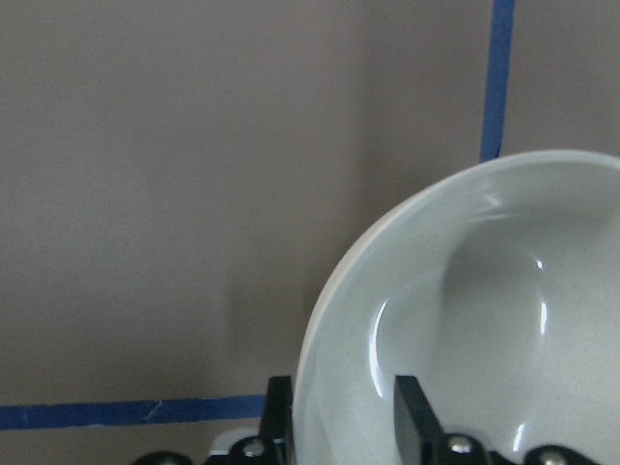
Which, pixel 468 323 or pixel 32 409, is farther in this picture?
pixel 468 323

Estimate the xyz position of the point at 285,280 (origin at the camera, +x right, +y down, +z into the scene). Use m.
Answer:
(-0.010, 0.020, 0.196)

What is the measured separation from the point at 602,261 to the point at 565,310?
0.028 metres

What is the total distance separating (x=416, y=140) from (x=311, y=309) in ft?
0.273

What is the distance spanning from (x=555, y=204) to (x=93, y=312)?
0.586 ft

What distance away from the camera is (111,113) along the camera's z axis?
178mm

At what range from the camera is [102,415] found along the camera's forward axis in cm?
18.9

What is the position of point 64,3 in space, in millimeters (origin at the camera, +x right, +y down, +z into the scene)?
(-89, -83, 171)

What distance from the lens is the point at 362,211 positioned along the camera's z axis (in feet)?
0.653

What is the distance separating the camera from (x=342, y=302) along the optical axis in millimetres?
180

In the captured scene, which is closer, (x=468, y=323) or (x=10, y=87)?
(x=10, y=87)

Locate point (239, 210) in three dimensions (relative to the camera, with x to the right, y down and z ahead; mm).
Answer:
(-28, -9, 190)

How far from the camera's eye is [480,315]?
0.212m

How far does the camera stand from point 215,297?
19.2 cm

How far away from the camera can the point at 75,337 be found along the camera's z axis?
184 millimetres

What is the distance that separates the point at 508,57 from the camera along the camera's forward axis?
0.203 m

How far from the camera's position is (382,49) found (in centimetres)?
19.3

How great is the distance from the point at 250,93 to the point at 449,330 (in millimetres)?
130

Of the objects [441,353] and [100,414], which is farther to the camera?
[441,353]

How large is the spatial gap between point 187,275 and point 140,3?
0.340 ft

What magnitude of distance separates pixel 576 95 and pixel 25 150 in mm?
227
